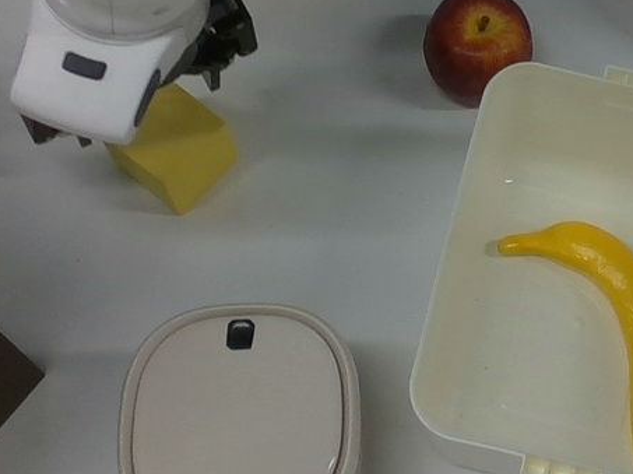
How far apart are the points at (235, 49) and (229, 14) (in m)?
0.06
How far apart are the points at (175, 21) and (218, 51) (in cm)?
17.3
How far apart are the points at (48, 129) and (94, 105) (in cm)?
14.4
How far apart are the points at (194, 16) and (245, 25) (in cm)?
12.0
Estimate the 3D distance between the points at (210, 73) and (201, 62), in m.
0.04
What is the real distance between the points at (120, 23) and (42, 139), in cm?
18.6
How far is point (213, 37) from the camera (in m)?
0.82
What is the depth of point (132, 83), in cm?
64.1
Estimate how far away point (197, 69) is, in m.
0.79
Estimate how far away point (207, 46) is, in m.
0.82
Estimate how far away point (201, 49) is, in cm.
79.8
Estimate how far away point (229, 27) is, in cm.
77.2
